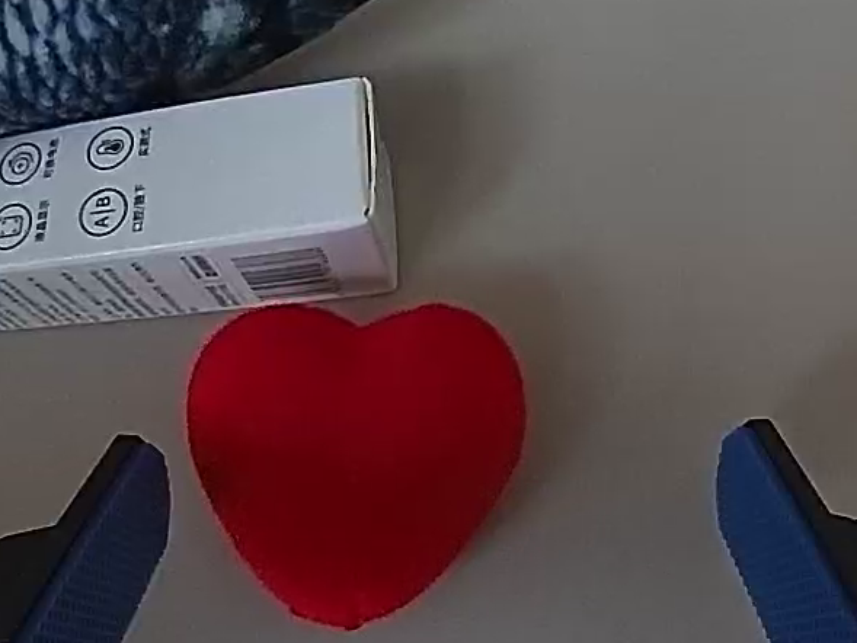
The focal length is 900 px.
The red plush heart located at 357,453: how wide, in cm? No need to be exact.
About 4 cm across.
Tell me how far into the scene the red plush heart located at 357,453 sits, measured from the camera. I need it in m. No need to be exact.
Depth: 0.11 m.
